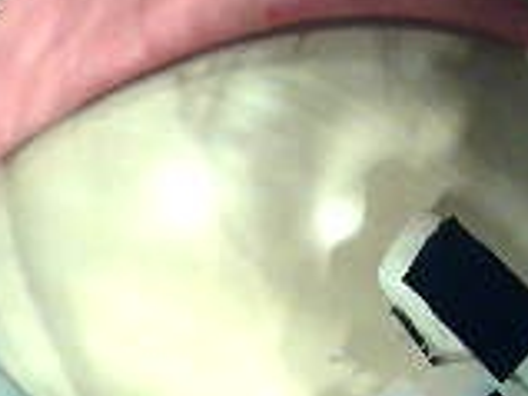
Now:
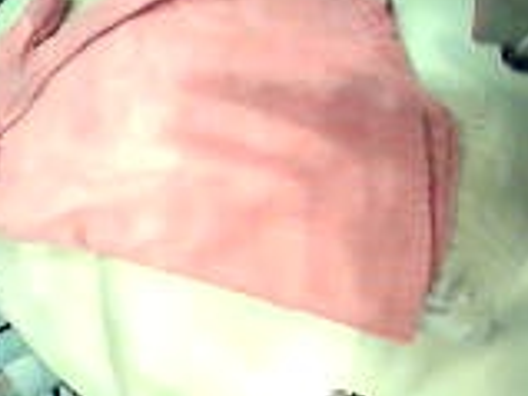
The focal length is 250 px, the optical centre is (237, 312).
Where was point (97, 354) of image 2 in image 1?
[71, 386]
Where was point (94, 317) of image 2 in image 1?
[59, 348]
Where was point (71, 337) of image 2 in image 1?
[36, 363]
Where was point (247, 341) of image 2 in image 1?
out of view
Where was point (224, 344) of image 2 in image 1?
out of view
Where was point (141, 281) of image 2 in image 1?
[118, 314]
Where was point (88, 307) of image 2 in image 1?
[48, 336]
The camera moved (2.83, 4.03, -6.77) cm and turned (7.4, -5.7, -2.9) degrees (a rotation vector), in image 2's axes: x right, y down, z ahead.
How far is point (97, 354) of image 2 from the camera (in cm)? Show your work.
In image 1: (71, 386)
Lens distortion: too large to triangulate
Depth by eye ≈ 28.4 cm
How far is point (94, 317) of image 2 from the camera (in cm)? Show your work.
In image 1: (59, 348)
Lens distortion: too large to triangulate
Depth by eye ≈ 25.3 cm
